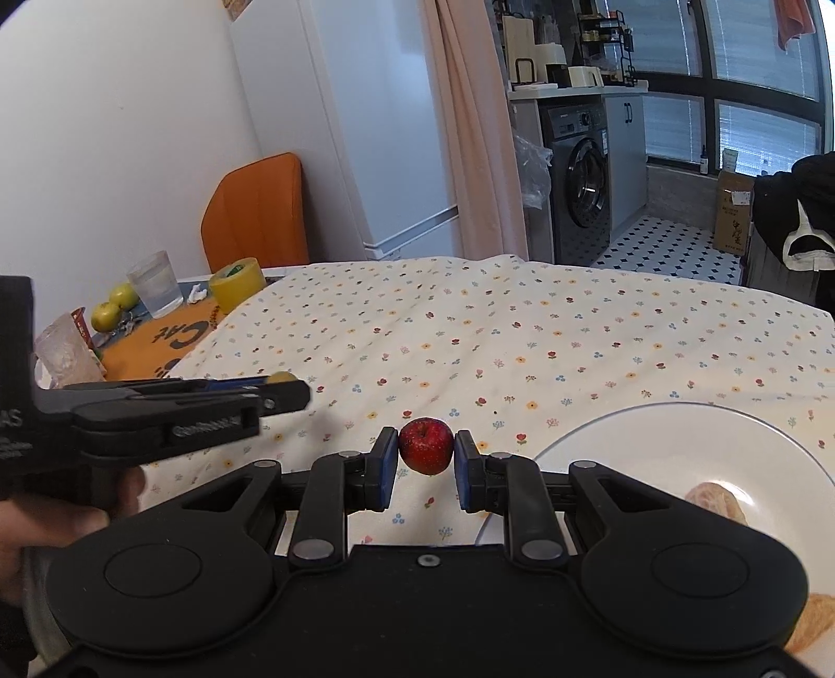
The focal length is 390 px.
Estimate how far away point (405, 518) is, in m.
0.21
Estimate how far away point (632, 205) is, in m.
2.06
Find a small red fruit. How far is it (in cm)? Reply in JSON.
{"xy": [424, 446], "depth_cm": 13.0}
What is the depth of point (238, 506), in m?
0.07
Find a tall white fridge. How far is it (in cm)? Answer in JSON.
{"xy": [340, 85], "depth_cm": 75.3}
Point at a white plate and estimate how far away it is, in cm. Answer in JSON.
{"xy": [671, 446], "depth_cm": 17.8}
